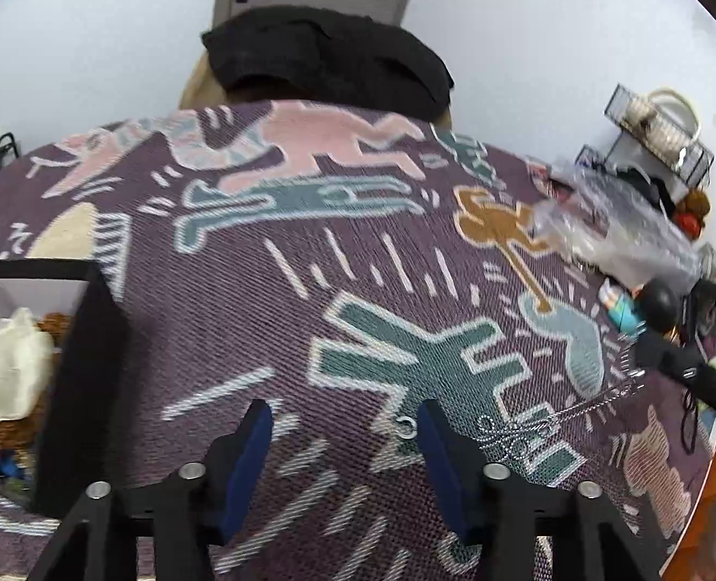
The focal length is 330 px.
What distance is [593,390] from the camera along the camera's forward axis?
226 millimetres

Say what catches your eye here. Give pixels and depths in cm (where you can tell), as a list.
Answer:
- small silver ring (406, 426)
- patterned cloth (285, 322): 19.7 cm
- black jacket (329, 63): 50.1 cm
- black jewelry box (79, 377): 10.2 cm
- necklace chain (581, 405)

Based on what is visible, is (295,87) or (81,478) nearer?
(81,478)

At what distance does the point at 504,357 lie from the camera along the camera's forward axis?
224mm

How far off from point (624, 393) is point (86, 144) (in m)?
0.616

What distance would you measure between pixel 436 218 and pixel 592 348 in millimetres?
201

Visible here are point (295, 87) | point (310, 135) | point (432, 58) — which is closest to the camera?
point (310, 135)

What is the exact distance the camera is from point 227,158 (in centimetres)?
30.7

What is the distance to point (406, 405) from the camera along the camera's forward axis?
180 mm

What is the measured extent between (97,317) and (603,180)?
58.9 cm

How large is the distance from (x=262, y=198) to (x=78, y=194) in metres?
0.190

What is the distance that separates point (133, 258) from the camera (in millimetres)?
198

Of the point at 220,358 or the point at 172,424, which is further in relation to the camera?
the point at 220,358

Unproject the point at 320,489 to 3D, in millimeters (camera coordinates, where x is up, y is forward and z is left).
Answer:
(-95, 138, 17)

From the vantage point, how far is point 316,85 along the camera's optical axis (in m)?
0.510

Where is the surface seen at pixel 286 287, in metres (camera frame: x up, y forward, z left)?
(0.002, 0.216, 0.047)

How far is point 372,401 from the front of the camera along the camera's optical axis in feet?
0.581

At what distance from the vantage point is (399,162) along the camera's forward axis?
384 millimetres
